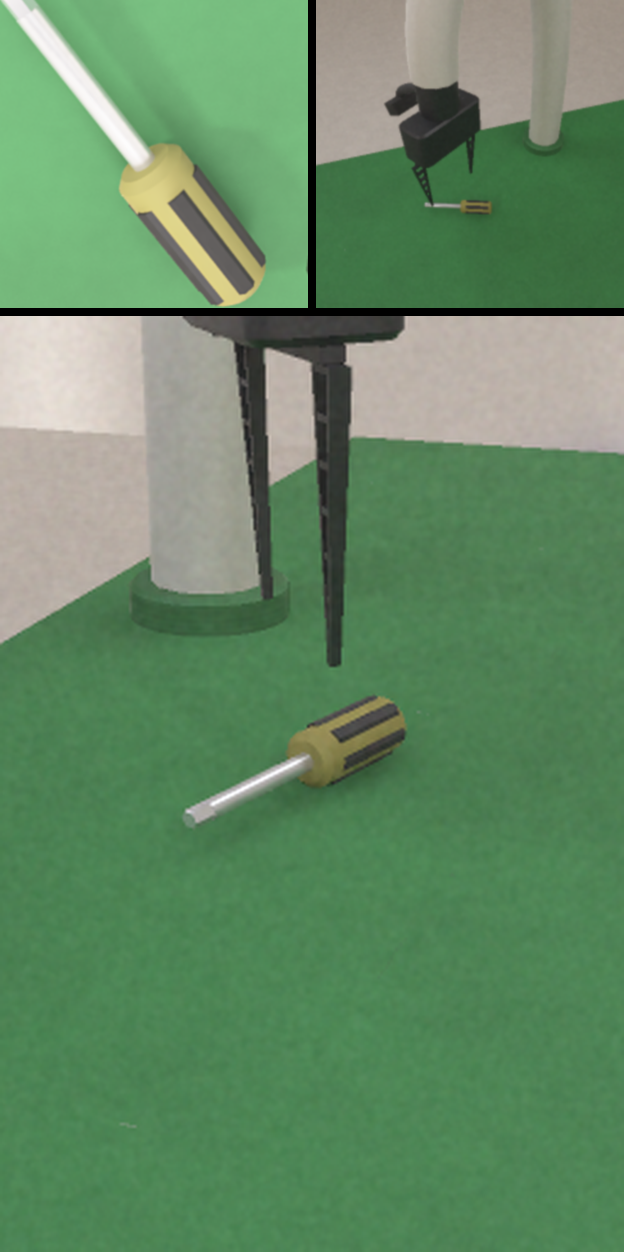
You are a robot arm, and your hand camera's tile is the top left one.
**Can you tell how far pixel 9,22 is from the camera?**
0.199 meters

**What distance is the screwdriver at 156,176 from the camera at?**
0.199 meters

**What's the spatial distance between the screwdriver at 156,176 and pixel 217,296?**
0.048 meters

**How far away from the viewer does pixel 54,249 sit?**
0.239 meters

